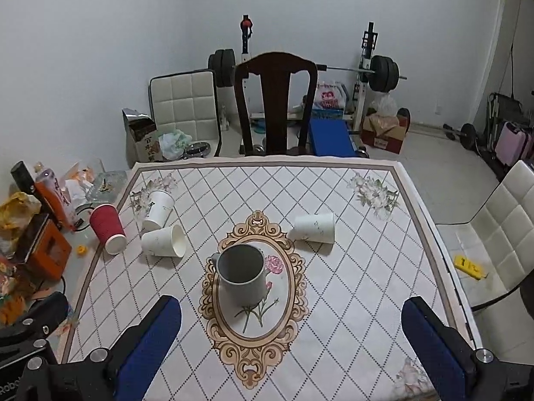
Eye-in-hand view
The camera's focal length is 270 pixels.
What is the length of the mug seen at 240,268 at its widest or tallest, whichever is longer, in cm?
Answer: That's around 12.4 cm.
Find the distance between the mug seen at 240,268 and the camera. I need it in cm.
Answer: Its depth is about 49.4 cm.
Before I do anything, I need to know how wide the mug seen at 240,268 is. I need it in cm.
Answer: Maybe 8.6 cm.
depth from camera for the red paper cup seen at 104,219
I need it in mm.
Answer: Looks like 545 mm.
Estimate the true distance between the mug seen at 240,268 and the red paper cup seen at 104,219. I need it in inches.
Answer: Somewhere around 15.1 in.
